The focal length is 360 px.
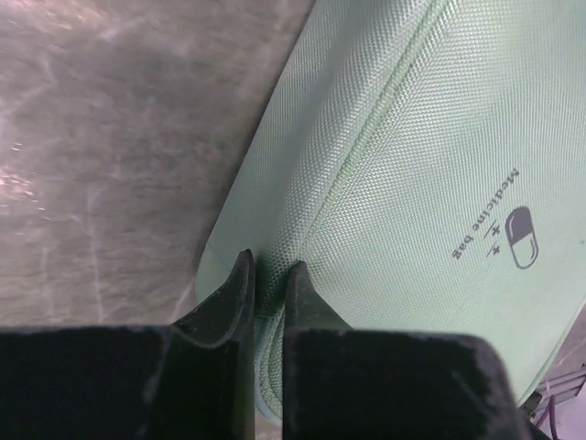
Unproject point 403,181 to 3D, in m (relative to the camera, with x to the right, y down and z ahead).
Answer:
(0.046, -0.017, 0.147)

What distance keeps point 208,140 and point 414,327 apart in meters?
0.15

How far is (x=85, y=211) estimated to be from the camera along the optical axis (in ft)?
0.59

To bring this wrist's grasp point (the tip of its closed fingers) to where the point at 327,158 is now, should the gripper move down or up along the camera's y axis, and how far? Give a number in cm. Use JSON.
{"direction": "up", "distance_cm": 4.0}

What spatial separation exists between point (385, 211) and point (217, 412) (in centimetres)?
10.7

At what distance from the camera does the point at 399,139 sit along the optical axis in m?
0.14

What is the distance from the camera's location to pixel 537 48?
15.7 cm

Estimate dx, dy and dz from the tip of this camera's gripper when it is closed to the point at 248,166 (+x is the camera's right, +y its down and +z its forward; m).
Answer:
(-0.016, -0.046, 0.035)

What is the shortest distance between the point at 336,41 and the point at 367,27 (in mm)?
24

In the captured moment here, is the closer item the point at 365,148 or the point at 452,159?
the point at 365,148

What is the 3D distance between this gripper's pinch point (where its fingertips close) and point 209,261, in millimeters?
62

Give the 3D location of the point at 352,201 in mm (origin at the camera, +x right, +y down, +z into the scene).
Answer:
(23, -8, 138)

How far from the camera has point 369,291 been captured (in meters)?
0.16

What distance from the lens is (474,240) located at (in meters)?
0.18

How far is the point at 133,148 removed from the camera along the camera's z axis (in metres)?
0.18

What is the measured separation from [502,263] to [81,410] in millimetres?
218

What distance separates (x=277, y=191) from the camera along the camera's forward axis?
0.486ft

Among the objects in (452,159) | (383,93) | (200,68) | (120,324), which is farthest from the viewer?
(120,324)

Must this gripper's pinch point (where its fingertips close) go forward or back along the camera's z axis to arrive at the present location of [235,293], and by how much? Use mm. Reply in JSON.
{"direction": "back", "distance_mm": 48}

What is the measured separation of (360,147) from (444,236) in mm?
71

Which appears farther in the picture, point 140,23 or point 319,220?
point 140,23

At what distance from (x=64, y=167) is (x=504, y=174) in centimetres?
21.3

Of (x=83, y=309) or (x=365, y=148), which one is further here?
(x=83, y=309)

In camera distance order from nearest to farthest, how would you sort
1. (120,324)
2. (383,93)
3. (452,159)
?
(383,93)
(452,159)
(120,324)

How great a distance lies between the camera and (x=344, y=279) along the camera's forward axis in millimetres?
151

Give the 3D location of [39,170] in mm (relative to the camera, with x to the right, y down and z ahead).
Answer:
(-116, -24, 164)

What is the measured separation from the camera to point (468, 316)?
205 millimetres
